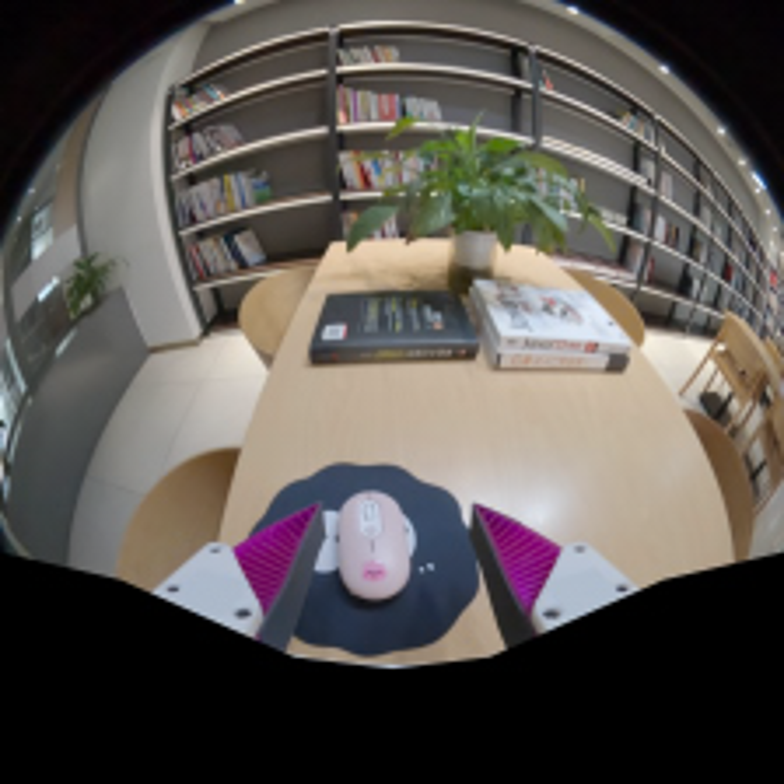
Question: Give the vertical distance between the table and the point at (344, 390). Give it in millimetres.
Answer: 0

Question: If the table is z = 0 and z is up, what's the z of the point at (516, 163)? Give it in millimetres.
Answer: 292

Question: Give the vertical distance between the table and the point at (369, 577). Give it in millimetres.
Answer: 35

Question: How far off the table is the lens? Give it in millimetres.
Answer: 280

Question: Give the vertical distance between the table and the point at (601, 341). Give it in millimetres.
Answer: 52

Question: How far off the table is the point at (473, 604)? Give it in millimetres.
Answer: 0

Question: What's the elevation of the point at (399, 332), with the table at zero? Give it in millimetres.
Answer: 30

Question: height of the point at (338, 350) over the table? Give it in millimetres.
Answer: 23

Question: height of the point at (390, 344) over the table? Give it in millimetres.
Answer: 28

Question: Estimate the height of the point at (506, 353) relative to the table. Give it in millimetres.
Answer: 27

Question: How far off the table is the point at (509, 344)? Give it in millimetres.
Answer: 40

